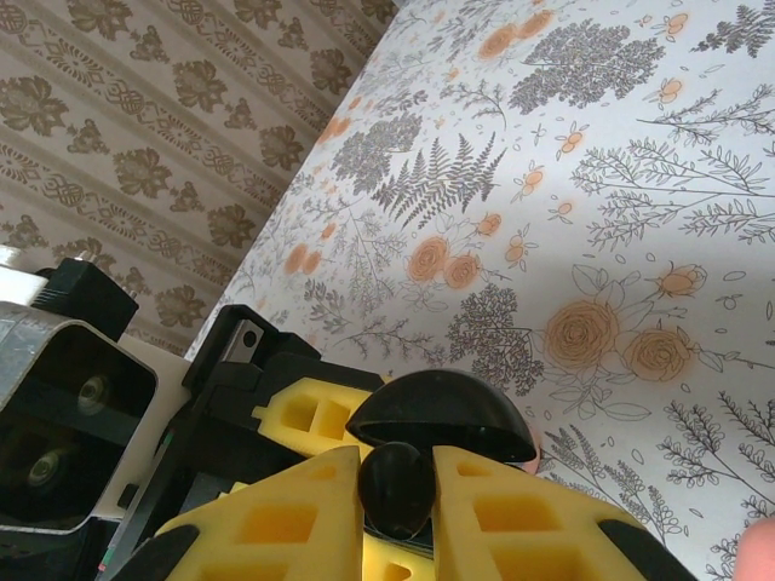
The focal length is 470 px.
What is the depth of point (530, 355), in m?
0.27
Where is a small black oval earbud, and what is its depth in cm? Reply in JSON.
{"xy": [396, 478], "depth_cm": 8.1}
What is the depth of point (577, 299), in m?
0.27
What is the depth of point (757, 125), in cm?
23.8
